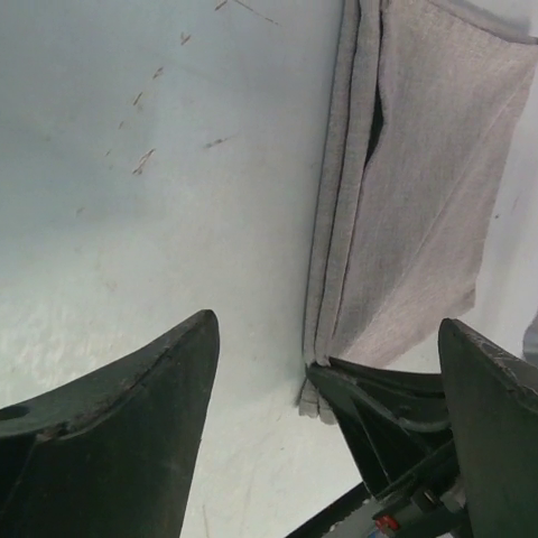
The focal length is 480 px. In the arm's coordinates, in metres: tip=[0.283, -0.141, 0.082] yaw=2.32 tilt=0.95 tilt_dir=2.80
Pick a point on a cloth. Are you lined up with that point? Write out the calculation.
Cloth: pixel (434, 70)
Going straight down, the gripper lands at: (183, 260)
Gap right in the image ≈ 0.183 m
Gap up in the image ≈ 0.055 m
Image right, in the arm's axes = (cos(yaw), sin(yaw)) = (cos(2.32), sin(2.32)) = (-0.681, 0.732)
Image up, in the arm's axes = (-sin(yaw), cos(yaw)) = (-0.732, -0.681)
Move = gap right × image right + gap up × image up = 0.183 × (-0.681, 0.732) + 0.055 × (-0.732, -0.681) = (-0.165, 0.097) m
New position = tip + move = (0.283, -0.141) + (-0.165, 0.097) = (0.118, -0.044) m
Distance to move = √((-0.165)² + 0.097²) = 0.191 m
Lined up (within 0.02 m)? 0.191 ≥ 0.02, so no
